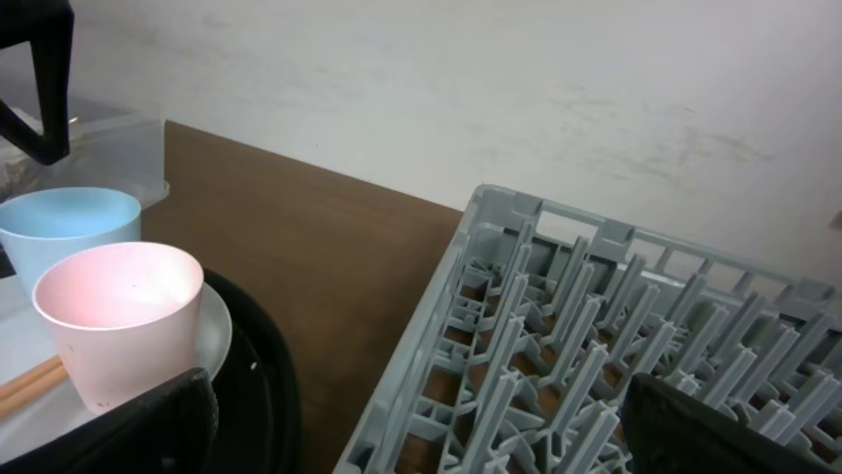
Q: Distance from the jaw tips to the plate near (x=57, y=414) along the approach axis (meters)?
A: roughly 0.108 m
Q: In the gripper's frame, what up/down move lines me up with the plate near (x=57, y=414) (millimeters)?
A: down by 126 mm
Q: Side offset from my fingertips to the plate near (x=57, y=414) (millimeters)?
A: left by 210 mm
